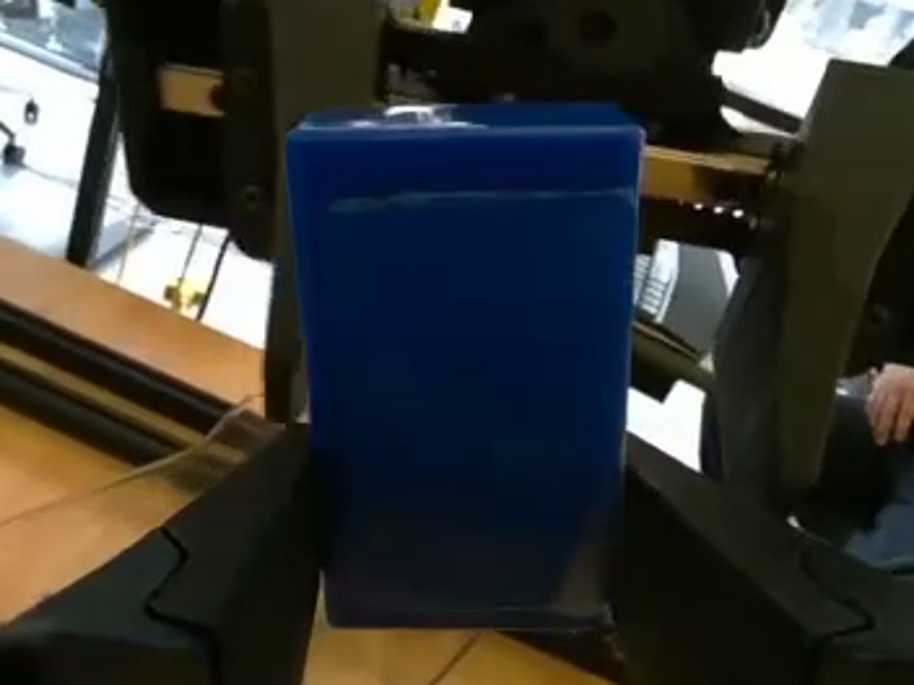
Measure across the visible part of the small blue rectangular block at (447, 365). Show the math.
Actual size ~ 3.3 cm
Opposite edges: (307, 365), (627, 365)
Apparent size = 627 - 307 = 320 px
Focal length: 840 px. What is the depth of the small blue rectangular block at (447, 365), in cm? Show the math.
Distance from the camera = focal length * actual size / apparent size = 840 * 3.3 / 320 = 8.7 cm
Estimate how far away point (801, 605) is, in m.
0.062
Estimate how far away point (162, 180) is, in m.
0.186
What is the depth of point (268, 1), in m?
0.145
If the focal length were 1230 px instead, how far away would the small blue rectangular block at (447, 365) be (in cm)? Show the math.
Distance from the camera = focal length * actual size / apparent size = 1230 * 3.3 / 320 = 12.7 cm
